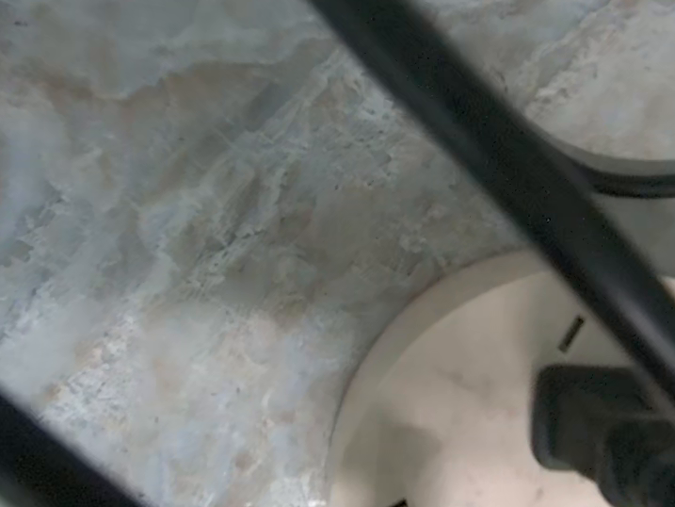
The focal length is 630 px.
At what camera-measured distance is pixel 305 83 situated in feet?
0.490

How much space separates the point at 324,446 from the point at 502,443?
0.049 meters

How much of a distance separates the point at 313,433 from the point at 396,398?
0.126ft

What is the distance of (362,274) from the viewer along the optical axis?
15.4cm

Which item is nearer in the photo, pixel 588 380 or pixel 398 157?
pixel 588 380

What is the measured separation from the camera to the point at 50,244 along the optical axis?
15.7 cm

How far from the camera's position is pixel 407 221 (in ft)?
0.498

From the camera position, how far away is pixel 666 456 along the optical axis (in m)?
0.093

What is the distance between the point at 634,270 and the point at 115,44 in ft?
0.450

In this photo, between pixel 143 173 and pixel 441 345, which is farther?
pixel 143 173

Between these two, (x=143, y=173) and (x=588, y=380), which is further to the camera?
(x=143, y=173)

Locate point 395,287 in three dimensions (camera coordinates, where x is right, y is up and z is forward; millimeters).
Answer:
(15, -7, 154)

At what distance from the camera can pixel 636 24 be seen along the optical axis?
0.468 feet

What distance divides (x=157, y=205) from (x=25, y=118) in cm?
3.6

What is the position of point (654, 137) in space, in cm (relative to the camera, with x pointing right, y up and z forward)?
(7.7, 2.6, 14.5)

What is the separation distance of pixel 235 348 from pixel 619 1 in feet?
0.397

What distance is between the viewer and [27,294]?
0.159 metres

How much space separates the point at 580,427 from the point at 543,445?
12 mm

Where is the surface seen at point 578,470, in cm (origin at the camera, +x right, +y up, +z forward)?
(4.4, -3.7, 11.6)

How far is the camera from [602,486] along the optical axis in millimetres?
104

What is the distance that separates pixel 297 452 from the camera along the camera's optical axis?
0.160 metres
